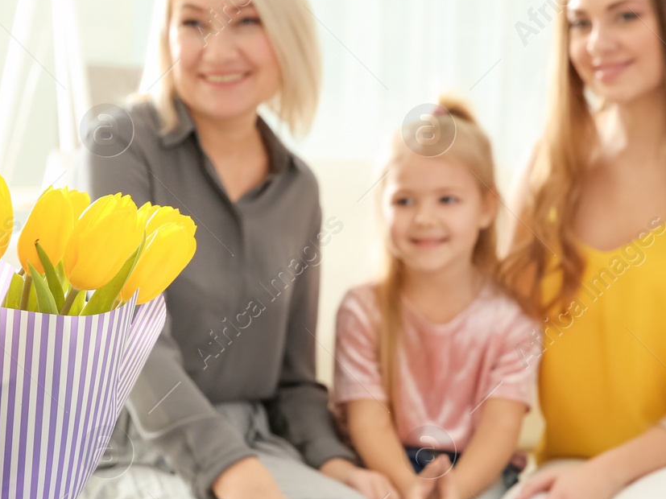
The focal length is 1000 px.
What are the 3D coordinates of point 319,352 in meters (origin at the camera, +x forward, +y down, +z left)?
(1.76, 0.18, 0.02)

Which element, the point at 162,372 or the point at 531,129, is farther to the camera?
the point at 531,129

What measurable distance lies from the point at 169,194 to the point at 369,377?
420 mm

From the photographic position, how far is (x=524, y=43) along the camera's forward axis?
3.61m

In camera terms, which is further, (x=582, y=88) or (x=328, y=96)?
(x=328, y=96)

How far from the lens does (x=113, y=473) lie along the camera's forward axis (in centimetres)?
135

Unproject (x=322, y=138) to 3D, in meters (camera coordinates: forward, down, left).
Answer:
(3.69, -0.40, 0.04)

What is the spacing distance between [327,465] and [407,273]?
355 mm

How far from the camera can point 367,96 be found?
370 cm

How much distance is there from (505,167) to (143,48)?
79.0 inches

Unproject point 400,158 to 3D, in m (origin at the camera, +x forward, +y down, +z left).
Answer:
(1.59, -0.14, -0.11)

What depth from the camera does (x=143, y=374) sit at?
1291 mm

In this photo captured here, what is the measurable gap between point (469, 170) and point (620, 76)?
0.26 m

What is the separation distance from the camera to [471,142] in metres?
1.62

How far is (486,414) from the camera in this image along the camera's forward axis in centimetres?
153

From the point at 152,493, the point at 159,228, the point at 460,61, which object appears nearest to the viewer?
the point at 159,228

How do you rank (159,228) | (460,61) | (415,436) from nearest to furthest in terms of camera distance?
1. (159,228)
2. (415,436)
3. (460,61)

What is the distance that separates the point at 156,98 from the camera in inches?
58.7

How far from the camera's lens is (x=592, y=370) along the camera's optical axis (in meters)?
1.55

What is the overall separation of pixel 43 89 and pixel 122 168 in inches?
89.0

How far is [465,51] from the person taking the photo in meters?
3.66

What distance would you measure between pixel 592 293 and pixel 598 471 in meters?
0.28

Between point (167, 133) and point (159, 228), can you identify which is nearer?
point (159, 228)
